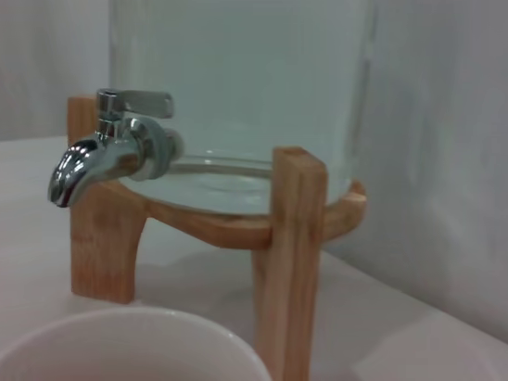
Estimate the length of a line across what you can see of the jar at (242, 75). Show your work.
Real size: about 14.1 cm
Opposite edges: (110, 75), (366, 75)
Size in the image = 366 - 110 = 256 px
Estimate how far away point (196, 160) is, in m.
0.302
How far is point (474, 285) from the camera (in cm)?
39.9
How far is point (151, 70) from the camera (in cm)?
28.5
